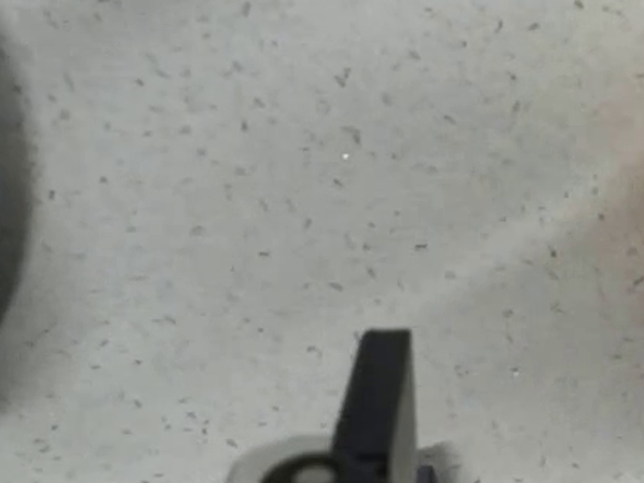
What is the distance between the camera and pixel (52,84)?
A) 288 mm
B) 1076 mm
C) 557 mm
A

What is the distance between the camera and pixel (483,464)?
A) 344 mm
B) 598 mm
A

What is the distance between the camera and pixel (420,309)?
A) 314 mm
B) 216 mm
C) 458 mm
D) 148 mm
A

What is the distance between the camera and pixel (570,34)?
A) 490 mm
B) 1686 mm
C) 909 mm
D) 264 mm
D

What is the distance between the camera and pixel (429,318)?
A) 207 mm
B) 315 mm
B

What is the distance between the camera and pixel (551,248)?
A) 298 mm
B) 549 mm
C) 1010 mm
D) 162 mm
A

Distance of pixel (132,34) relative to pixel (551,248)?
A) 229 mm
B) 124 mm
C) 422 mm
B

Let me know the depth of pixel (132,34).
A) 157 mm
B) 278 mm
B

